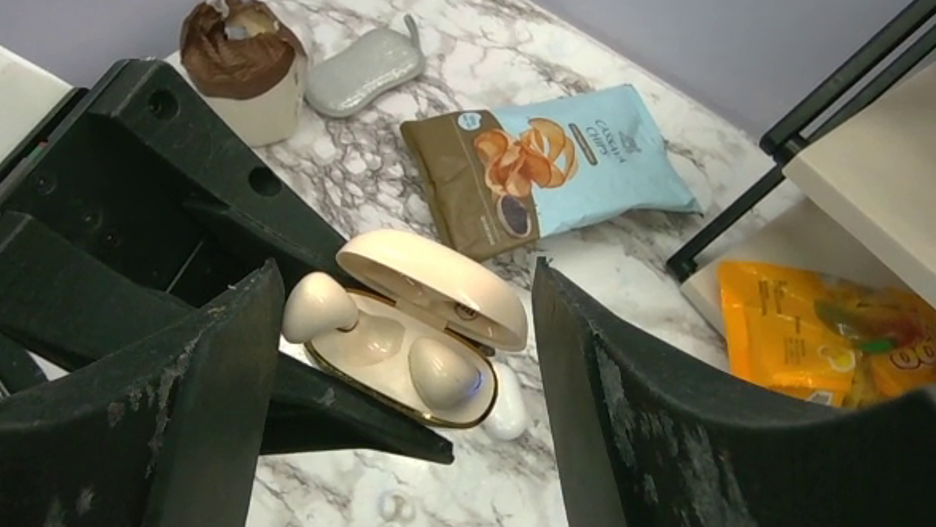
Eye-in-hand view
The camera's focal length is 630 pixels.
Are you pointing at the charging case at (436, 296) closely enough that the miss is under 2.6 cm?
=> yes
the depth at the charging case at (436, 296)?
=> approximately 15.6 cm
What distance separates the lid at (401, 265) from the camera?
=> approximately 15.1 cm
